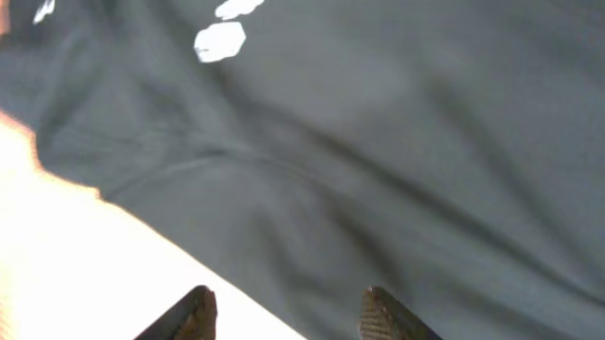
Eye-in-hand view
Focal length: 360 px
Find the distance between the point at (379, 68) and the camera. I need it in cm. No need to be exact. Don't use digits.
Twenty-three centimetres.

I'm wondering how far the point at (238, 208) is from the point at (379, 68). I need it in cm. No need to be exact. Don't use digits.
Thirteen centimetres.

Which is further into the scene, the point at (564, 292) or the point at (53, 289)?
The point at (53, 289).

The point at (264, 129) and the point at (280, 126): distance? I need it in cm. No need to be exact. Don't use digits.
One centimetre.

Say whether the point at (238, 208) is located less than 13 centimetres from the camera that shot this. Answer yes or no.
No.

